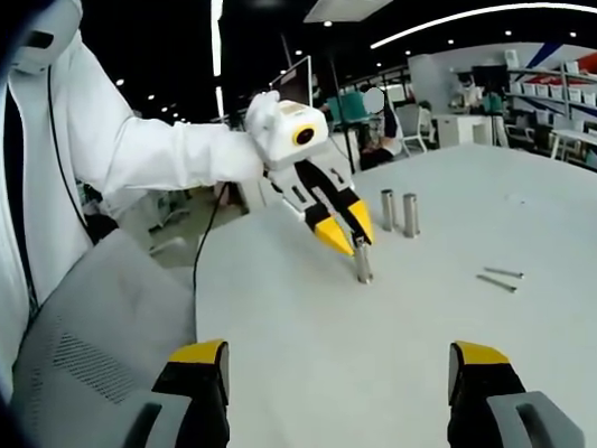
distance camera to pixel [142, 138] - 10.3 in
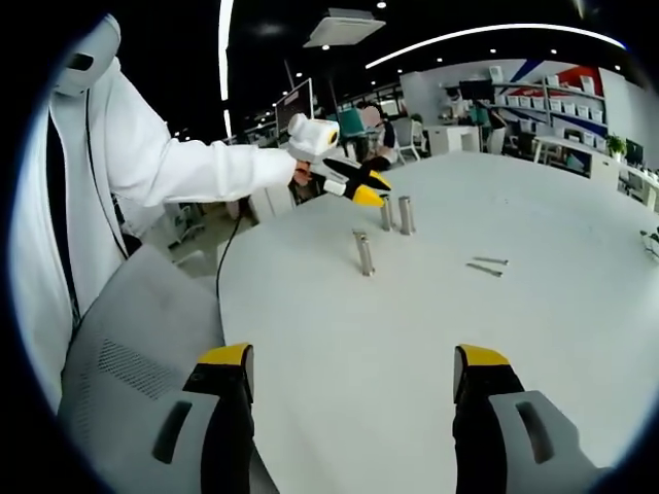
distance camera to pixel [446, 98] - 151.5 in
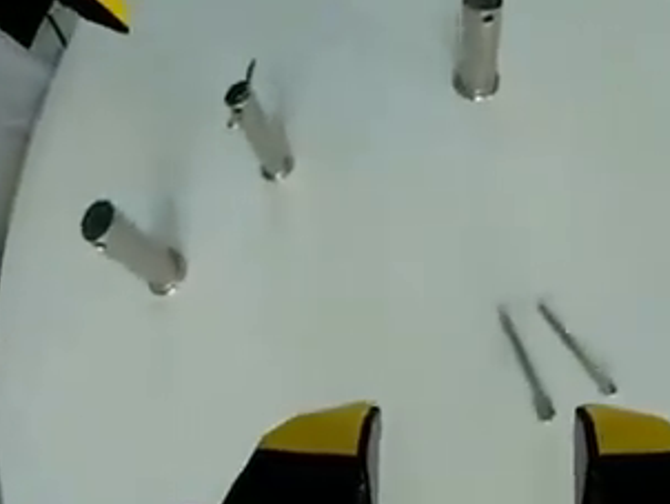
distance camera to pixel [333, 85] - 10.3 in
